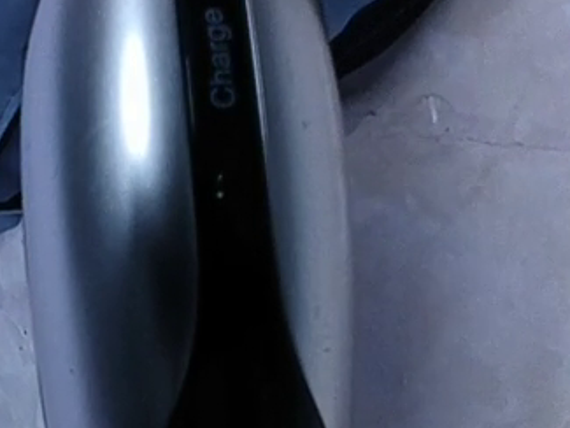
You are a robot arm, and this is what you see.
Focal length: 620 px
Is the spot at (455, 176) set back farther from the camera than the spot at (46, 297)? Return a boolean. true
What's the distance from my viewpoint to the spot at (481, 256)? 120 mm
How distant is the spot at (46, 316) from the spot at (455, 176)? 88 mm
I want to know how far the spot at (46, 316) is from the camera. 60 mm
